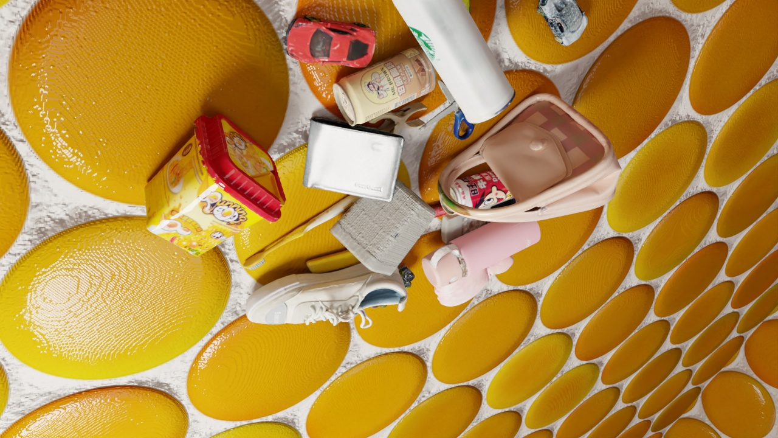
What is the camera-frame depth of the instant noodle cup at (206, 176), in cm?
62.0
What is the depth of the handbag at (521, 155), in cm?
80.0
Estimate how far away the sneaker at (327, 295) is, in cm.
82.1
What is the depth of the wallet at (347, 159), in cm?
71.0
